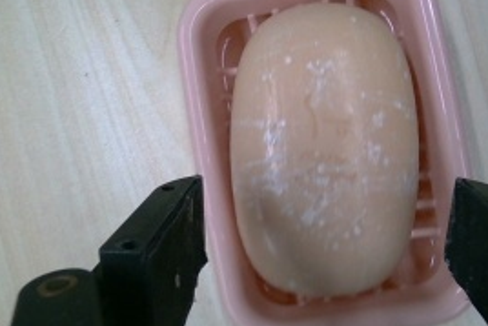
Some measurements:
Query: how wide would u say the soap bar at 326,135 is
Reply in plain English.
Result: Maybe 5.6 centimeters.
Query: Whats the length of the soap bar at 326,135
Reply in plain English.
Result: That's around 8.8 centimeters.
